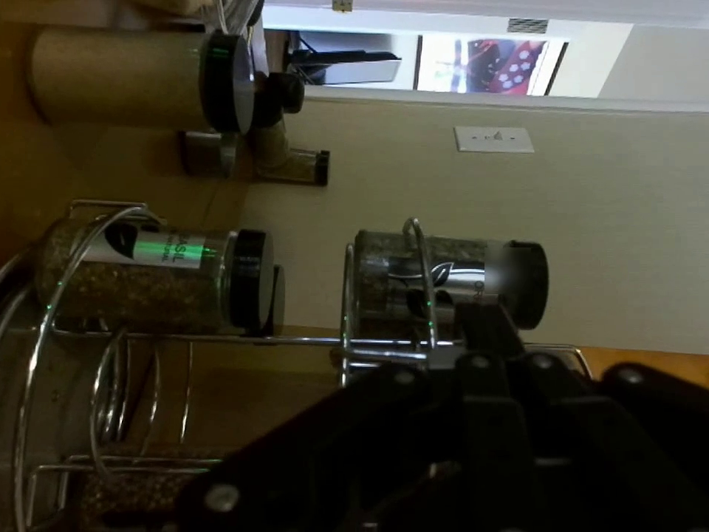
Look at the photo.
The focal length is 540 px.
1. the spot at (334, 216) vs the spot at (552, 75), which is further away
The spot at (552, 75) is further away.
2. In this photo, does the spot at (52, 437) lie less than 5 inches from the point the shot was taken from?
No
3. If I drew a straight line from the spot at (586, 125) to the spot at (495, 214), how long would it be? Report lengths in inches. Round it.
I'd say 11 inches.
